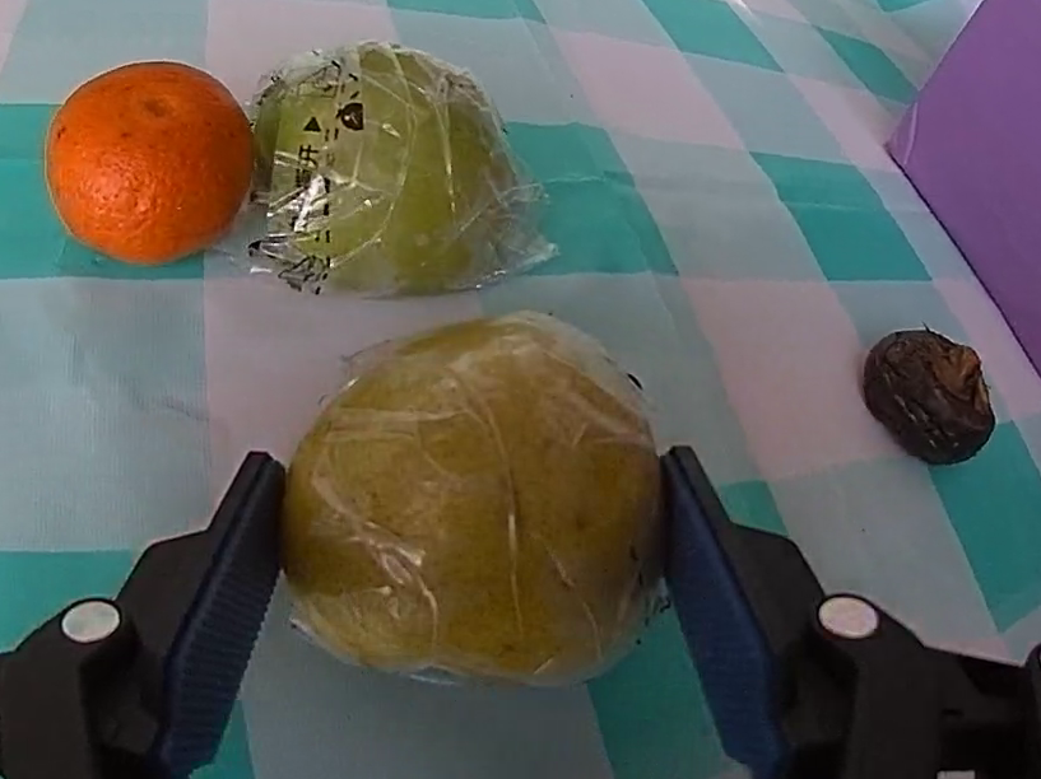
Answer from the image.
If the orange fruit at x=147, y=152 drifted to the right in the image, would it gain clearance from the yellow-green fruit at x=473, y=497?
no
Reading the image from left to right, which do you come to first, the dark fruit at x=925, y=388 or the yellow-green fruit at x=473, y=497?
the yellow-green fruit
As the camera sees it, on which side, right or left, is the orange fruit at x=147, y=152 free to be touched without a sideways swipe also catching the dark fruit at x=925, y=388?
left
